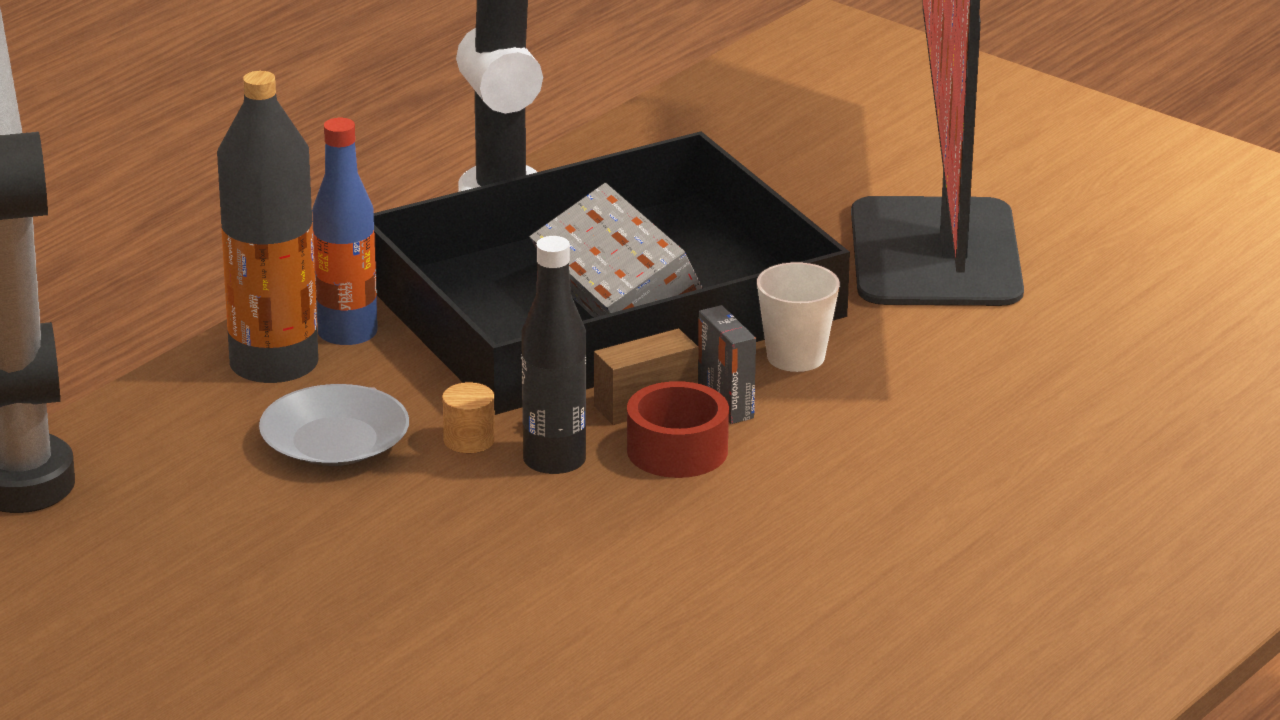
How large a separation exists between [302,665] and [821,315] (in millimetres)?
689

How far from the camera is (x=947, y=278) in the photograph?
12.502 feet

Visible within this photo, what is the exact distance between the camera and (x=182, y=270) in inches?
207.88

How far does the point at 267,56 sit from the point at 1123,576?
2.797 meters

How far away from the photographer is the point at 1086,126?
412.8 cm

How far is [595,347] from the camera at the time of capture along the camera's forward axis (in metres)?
3.618

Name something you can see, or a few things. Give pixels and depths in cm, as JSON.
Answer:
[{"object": "block", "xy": [641, 369], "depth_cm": 356.4}, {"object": "monitor", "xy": [918, 226], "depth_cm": 390.6}]

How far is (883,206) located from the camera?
394.3 centimetres

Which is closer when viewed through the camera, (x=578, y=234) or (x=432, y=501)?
(x=432, y=501)

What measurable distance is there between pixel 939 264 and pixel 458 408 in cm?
59.8

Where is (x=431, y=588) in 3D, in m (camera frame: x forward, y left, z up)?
(3.339, 0.187, -0.205)

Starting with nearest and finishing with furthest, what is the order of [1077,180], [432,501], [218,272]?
[432,501] < [1077,180] < [218,272]

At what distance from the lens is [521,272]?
3831 mm

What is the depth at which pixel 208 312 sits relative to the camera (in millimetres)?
5178

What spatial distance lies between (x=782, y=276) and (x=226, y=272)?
54.7 cm

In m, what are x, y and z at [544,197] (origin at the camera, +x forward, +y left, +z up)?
(3.879, 0.100, 0.169)

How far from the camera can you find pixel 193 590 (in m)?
3.334

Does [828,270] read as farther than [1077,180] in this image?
No
